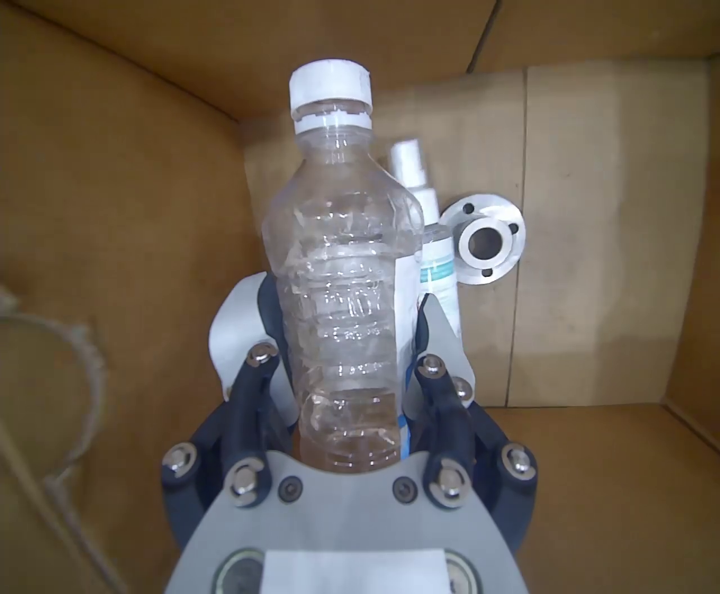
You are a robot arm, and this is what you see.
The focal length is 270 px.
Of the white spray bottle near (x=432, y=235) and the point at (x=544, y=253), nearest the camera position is the white spray bottle near (x=432, y=235).
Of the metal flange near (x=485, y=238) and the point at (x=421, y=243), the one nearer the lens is the point at (x=421, y=243).
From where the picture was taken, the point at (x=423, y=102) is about 15.7 cm away.
